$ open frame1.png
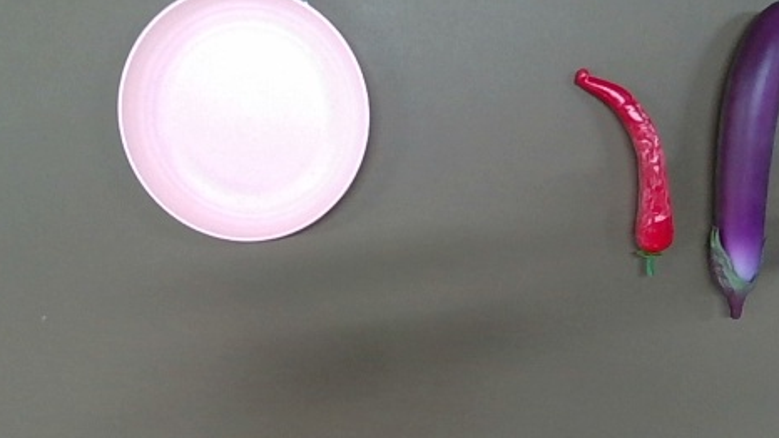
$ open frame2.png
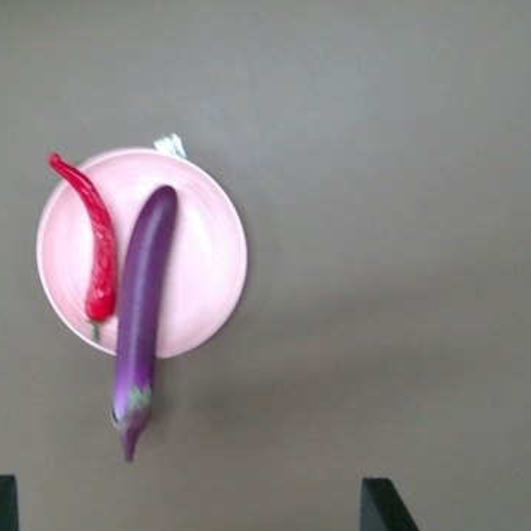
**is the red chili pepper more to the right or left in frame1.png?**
Right.

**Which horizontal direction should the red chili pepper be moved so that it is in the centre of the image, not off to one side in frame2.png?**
Right.

